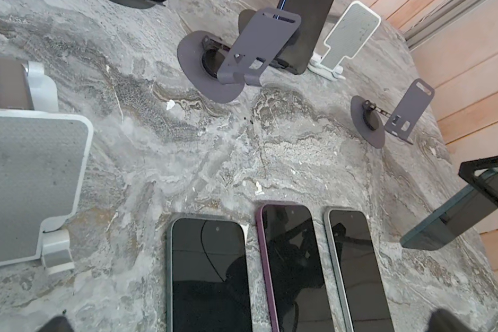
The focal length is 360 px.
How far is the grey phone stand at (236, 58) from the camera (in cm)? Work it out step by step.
Actual span ~ 10.7 cm
Endpoints: (186, 75), (285, 42)
Apparent span = sqrt((285 - 186)**2 + (75 - 42)**2) = 104 px
Distance = focal length * actual span / apparent span = 360 * 10.7 / 104 = 37.0 cm
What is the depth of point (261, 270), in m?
0.327
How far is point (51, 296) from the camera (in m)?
0.221
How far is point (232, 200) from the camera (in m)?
0.339
